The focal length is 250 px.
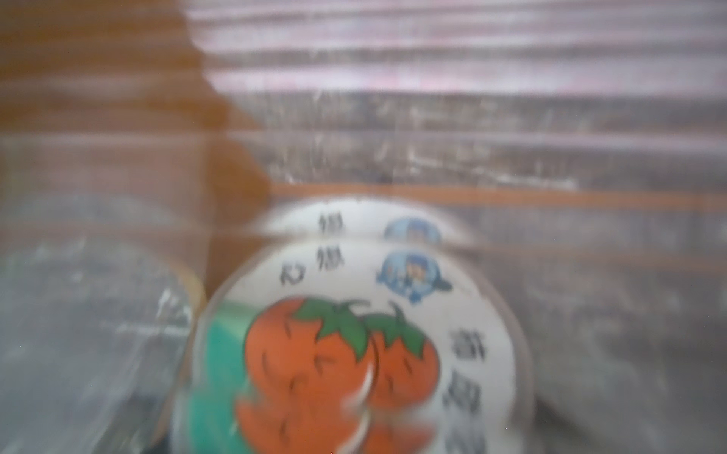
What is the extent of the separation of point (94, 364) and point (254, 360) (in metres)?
0.186

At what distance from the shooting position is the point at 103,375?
0.525 ft

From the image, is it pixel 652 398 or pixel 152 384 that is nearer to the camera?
pixel 652 398

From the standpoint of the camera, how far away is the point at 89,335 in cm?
17.2

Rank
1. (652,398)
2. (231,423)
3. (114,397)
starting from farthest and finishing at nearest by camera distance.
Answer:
(114,397) > (652,398) > (231,423)

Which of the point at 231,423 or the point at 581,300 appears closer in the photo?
the point at 231,423

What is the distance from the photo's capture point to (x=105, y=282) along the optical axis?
0.187 meters

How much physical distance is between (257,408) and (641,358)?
194mm

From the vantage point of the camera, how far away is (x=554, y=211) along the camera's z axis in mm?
167

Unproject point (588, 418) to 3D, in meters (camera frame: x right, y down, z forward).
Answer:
(0.117, 0.090, 0.127)

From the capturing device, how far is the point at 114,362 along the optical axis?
16.2 cm

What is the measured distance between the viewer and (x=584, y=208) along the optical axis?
0.545ft

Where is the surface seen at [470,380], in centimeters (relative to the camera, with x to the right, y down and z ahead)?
(2.7, 3.4, 5.9)

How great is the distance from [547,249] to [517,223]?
22 millimetres

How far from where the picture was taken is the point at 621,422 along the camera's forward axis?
0.412ft

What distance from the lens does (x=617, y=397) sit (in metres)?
0.130

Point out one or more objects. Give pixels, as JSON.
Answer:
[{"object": "strawberry-lid container", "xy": [354, 345]}]

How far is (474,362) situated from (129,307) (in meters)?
0.222
